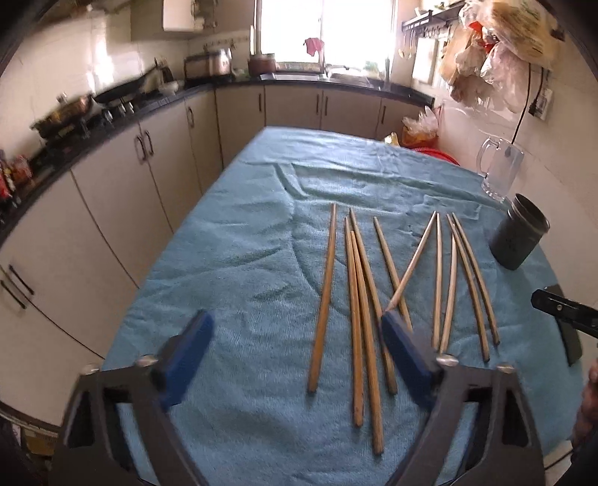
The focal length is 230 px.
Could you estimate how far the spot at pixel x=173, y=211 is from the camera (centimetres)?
113.9 cm

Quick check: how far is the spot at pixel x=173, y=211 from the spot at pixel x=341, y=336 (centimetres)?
122.8 cm

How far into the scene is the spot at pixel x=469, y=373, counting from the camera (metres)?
0.056 m

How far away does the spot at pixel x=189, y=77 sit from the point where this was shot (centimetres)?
112.0 cm

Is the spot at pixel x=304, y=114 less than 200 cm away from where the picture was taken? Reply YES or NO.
YES

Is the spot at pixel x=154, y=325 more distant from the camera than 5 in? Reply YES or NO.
YES

